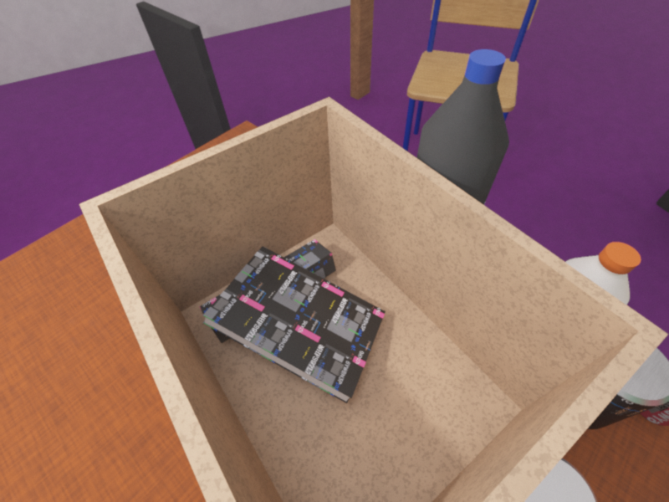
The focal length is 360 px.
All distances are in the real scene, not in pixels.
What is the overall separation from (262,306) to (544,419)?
307 mm

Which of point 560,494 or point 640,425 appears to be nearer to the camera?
point 560,494

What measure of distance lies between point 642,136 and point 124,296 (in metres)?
2.652

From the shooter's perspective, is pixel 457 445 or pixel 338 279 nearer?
pixel 457 445

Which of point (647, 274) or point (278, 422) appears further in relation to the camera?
point (647, 274)

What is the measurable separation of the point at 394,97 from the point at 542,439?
2.426 metres

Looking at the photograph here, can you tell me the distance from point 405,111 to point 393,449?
217.7 cm

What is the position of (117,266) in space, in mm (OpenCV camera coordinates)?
(-182, 13, 302)

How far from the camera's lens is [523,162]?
1920mm

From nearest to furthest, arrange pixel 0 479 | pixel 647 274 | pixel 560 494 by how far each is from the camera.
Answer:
pixel 560 494, pixel 0 479, pixel 647 274

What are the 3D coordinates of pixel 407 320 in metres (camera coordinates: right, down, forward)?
(0.101, 0.097, 0.499)

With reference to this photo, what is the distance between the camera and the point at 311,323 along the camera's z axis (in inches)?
17.57

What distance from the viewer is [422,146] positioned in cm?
37.5

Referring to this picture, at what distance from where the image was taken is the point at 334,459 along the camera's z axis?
1.314ft

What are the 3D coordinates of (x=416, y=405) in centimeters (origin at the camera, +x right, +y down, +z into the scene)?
(9.9, 18.5, 43.2)

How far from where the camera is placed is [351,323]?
46.2 centimetres

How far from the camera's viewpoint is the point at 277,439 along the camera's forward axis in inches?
16.33

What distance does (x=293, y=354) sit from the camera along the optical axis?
0.414 metres

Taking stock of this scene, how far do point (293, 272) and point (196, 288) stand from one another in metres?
0.143

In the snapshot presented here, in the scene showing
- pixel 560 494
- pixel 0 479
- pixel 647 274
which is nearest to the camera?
pixel 560 494

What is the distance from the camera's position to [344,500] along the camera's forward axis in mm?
377

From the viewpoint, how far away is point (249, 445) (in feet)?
1.270

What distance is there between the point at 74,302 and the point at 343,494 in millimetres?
465
